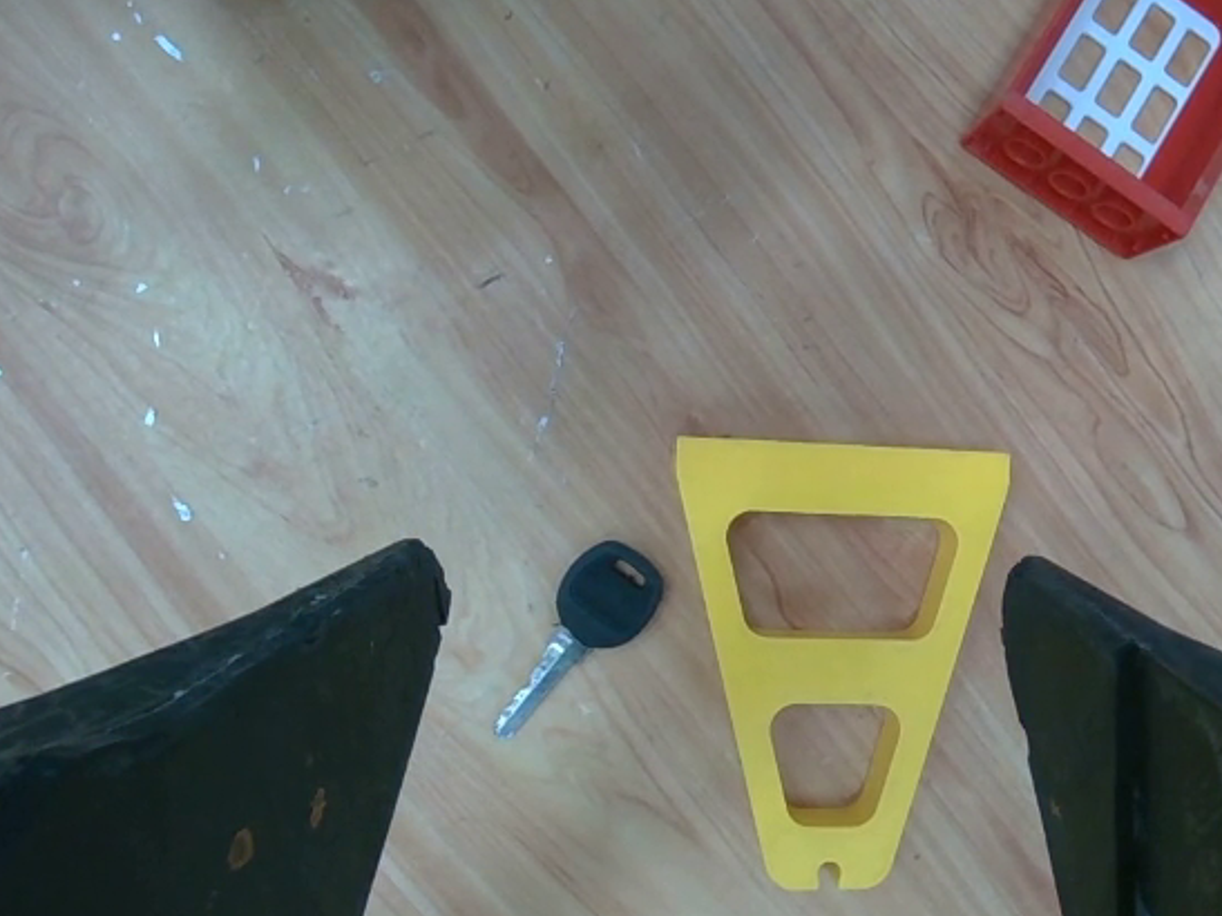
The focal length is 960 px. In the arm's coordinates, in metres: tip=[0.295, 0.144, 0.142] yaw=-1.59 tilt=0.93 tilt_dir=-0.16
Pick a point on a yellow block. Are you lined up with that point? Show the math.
Yellow block: at (742, 474)
Where the gripper would land if it went straight down: (660, 534)
Error right in the image ≈ 0.022 m
Error up in the image ≈ 0.016 m
Image right, in the arm's axes = (cos(yaw), sin(yaw)) = (cos(-1.59), sin(-1.59)) = (-0.019, -1.000)
Image up, in the arm's axes = (-sin(yaw), cos(yaw)) = (1.000, -0.019)
Move = error right · image right + error up · image up = 0.022 · (-0.019, -1.000) + 0.016 · (1.000, -0.019) = (0.016, -0.022) m
Goal = tip + move = (0.295, 0.144) + (0.016, -0.022) = (0.311, 0.122) m
Length of the move = √(0.016² + (-0.022)²) = 0.027 m
Lined up (within 0.02 m)? 0.027 ≥ 0.02, so no
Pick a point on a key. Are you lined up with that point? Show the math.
Key: at (611, 581)
Where the gripper would land if it went straight down: (660, 534)
Error right in the image ≈ -0.014 m
Error up in the image ≈ -0.013 m
Image right, in the arm's axes = (cos(yaw), sin(yaw)) = (cos(-1.59), sin(-1.59)) = (-0.019, -1.000)
Image up, in the arm's axes = (-sin(yaw), cos(yaw)) = (1.000, -0.019)
Move = error right · image right + error up · image up = -0.014 · (-0.019, -1.000) + (-0.013) · (1.000, -0.019) = (-0.013, 0.014) m
Goal = tip + move = (0.295, 0.144) + (-0.013, 0.014) = (0.282, 0.158) m
Length of the move = √((-0.013)² + 0.014²) = 0.019 m
Lined up (within 0.02 m)? 0.019 < 0.02, so yes
